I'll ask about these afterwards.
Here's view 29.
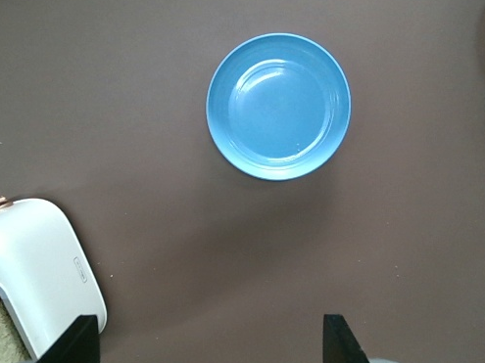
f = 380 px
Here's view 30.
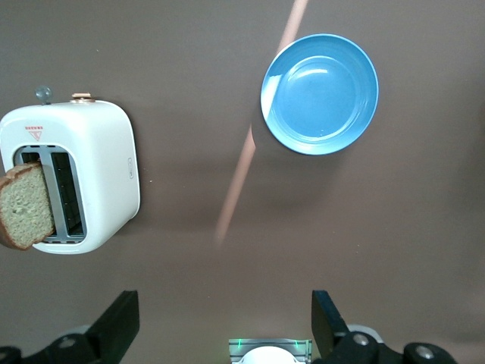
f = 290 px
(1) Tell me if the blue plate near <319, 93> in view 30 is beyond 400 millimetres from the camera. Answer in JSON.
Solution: {"result": true}
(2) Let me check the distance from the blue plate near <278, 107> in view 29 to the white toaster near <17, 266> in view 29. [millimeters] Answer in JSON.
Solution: {"result_mm": 378}
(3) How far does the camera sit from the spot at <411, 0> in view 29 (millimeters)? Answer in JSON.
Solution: {"result_mm": 524}
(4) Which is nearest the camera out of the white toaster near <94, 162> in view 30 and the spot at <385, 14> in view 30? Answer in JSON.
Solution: {"result": "white toaster near <94, 162> in view 30"}
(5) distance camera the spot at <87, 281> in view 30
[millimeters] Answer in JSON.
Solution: {"result_mm": 653}
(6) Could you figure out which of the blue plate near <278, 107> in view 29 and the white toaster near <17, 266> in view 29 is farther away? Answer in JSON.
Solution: {"result": "blue plate"}
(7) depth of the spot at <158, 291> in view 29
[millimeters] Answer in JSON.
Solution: {"result_mm": 581}
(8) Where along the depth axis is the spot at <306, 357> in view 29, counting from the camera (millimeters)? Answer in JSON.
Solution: {"result_mm": 619}
